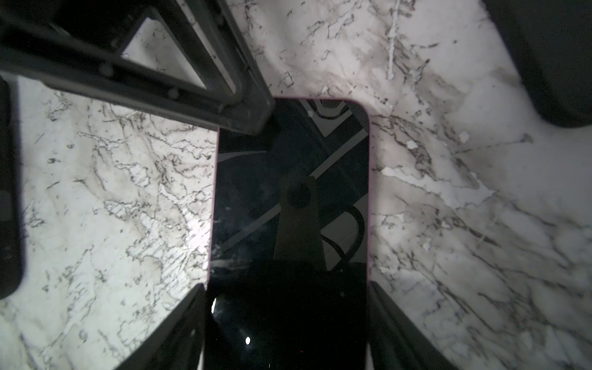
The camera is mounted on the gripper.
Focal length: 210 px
### Depth to the phone at column 288, row 280, please. Round it.
10 centimetres

